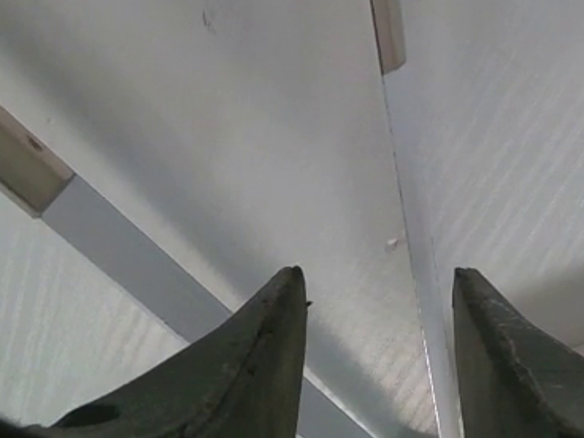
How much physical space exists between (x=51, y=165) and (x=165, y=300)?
45 mm

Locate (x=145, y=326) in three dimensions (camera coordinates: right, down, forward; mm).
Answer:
(-40, 30, 198)

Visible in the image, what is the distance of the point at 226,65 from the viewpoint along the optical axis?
160mm

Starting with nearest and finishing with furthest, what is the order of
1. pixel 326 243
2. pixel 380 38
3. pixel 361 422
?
pixel 380 38
pixel 326 243
pixel 361 422

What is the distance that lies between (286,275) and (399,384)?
3.04 inches

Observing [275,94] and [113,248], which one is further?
[113,248]

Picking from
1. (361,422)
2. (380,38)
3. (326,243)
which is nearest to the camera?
(380,38)

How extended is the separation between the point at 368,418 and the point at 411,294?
0.046 m

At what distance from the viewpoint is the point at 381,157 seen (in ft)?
0.544

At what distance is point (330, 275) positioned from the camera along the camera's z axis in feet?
0.601

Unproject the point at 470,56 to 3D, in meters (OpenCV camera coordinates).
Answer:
(0.041, -0.037, 0.151)

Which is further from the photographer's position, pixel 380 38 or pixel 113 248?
pixel 113 248

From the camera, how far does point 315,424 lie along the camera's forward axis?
0.662 feet

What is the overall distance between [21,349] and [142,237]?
5.5 centimetres

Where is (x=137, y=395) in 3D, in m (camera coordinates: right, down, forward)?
(-0.018, 0.021, 0.084)

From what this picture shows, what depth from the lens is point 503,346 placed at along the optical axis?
0.310 ft

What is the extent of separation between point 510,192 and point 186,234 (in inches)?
3.29

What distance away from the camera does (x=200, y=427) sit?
0.069m

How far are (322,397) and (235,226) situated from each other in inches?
2.37

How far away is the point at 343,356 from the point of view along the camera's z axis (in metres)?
0.195

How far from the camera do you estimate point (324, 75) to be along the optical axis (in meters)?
0.158

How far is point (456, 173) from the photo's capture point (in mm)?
165

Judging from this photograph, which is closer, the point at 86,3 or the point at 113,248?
the point at 86,3
